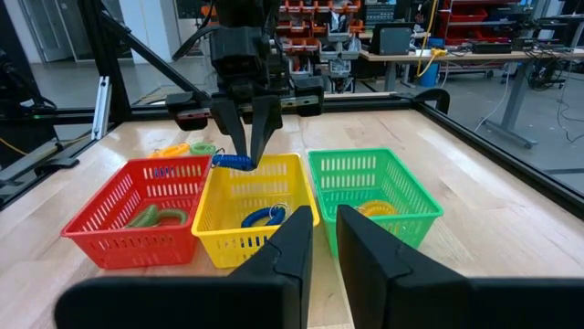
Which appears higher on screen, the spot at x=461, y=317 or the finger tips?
the finger tips
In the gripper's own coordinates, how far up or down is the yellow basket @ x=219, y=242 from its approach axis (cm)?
9.4 centimeters down
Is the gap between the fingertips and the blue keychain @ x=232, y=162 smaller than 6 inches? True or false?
false
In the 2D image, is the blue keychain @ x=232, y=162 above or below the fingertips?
above
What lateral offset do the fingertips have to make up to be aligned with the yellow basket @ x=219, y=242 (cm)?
7.6 centimeters to the left
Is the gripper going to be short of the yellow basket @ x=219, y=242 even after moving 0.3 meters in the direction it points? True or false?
false
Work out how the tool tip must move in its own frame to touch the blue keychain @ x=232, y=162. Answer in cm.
7.6 centimeters to the left, 4.7 centimeters down and 19.3 centimeters forward
